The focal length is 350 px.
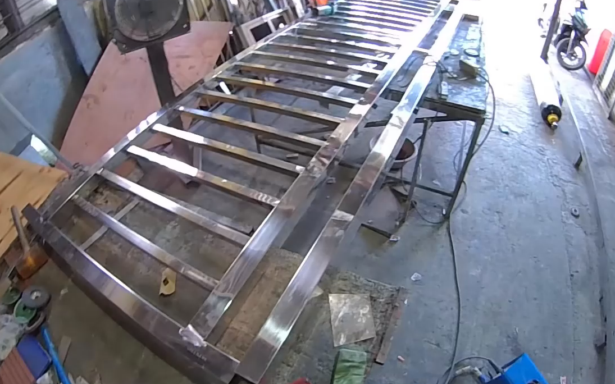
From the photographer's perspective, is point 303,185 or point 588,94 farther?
point 588,94

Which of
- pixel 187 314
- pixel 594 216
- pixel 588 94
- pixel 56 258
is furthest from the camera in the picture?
pixel 588 94

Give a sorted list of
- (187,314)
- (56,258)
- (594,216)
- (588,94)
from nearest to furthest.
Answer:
(187,314), (56,258), (594,216), (588,94)

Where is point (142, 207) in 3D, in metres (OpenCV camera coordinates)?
(-0.473, 0.041, 0.916)

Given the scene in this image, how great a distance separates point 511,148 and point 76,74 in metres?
2.82

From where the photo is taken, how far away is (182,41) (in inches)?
82.19

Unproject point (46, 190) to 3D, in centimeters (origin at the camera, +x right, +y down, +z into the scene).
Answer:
(-138.8, -2.8, 145.5)

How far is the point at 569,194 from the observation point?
1.84 metres

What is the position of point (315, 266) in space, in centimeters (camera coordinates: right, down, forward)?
(1.7, 15.1, 69.1)

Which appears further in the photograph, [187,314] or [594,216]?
[594,216]

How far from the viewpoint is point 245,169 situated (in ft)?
6.63

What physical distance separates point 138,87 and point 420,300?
1.96 metres

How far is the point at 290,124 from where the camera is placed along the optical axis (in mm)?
1977

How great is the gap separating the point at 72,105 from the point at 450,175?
2.24 metres

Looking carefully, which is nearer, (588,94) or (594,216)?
(594,216)

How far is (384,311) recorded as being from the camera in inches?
27.75

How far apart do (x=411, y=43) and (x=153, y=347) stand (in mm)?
1531

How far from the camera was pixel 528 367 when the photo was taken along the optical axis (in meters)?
0.96

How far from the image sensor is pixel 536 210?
1.74m

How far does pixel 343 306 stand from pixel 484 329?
100.9 centimetres

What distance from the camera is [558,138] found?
89.14 inches

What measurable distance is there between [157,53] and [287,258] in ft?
4.29

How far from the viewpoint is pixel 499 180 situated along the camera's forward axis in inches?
74.80
